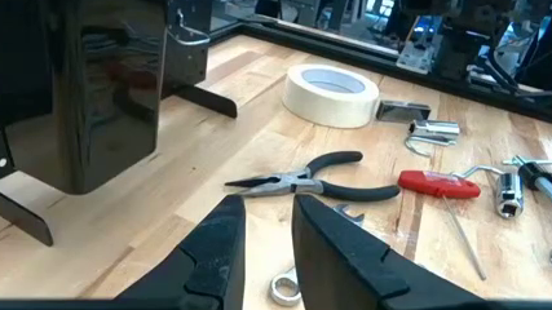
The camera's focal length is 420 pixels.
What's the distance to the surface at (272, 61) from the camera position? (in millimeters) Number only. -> 666
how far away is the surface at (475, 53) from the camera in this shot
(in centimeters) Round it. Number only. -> 67
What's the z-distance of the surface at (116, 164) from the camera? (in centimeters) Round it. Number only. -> 26
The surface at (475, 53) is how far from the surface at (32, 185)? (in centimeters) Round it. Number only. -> 63
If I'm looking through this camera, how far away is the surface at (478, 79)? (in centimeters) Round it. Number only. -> 71
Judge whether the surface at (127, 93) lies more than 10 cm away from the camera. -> Yes
